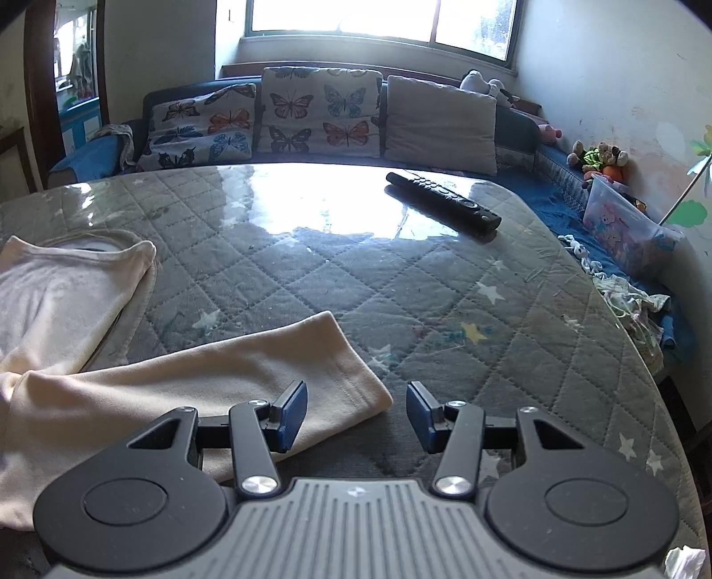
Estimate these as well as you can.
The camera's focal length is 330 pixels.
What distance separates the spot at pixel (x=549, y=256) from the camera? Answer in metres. around 0.339 m
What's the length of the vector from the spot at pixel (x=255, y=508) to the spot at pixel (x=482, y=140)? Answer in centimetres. around 182.3 cm
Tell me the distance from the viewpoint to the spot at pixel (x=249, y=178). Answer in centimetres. around 41.3 cm
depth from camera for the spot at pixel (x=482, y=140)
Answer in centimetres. around 147.4 cm
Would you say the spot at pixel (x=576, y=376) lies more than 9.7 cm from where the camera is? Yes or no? yes
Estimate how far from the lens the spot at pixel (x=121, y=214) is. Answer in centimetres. around 33.2 cm
